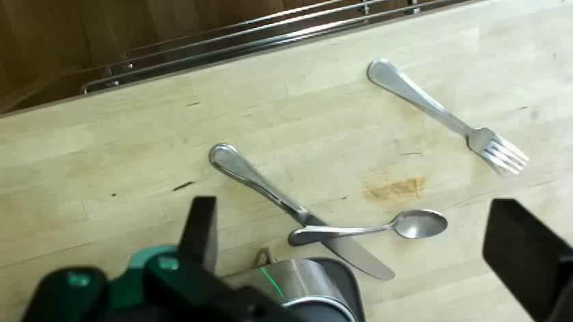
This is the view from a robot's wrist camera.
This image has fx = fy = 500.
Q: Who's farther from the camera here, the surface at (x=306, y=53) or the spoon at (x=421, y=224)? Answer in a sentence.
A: The spoon at (x=421, y=224) lies farther out.
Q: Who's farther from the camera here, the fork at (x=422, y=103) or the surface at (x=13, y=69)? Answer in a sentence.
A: The surface at (x=13, y=69) lies farther out.
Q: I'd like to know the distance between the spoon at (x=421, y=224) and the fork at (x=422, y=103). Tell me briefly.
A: Somewhere around 0.133m.
